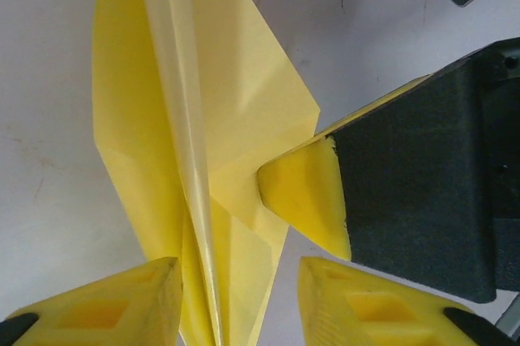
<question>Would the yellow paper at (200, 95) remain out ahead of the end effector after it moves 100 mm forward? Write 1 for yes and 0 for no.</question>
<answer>0</answer>
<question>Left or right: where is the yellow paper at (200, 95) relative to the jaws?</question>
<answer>left</answer>
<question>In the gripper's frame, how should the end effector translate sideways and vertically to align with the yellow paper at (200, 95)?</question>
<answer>14 mm left and 34 mm up</answer>
